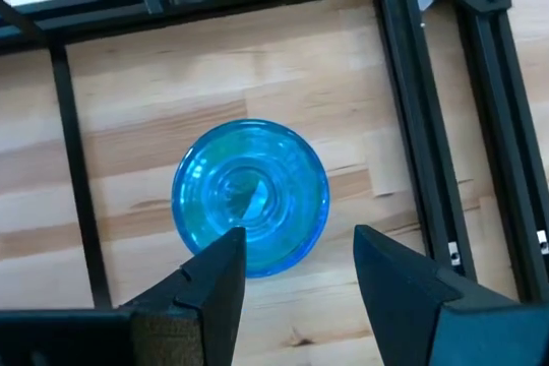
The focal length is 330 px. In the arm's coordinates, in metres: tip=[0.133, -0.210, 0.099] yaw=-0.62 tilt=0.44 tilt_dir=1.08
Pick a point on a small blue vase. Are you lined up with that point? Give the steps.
Small blue vase: pixel (250, 198)
Where the gripper would land: (298, 232)
Error right in the image ≈ -0.020 m
Error up in the image ≈ 0.014 m
Image right, in the arm's axes = (cos(yaw), sin(yaw)) = (cos(-0.62), sin(-0.62)) = (0.814, -0.581)
Image up, in the arm's axes = (-sin(yaw), cos(yaw)) = (0.581, 0.814)
Move = error right × image right + error up × image up = -0.020 × (0.814, -0.581) + 0.014 × (0.581, 0.814) = (-0.008, 0.023) m
Target = tip + move = (0.133, -0.210) + (-0.008, 0.023) = (0.125, -0.187) m
Distance to move = √((-0.008)² + 0.023²) = 0.024 m
Lined up (within 0.02 m)? 0.024 ≥ 0.02, so no
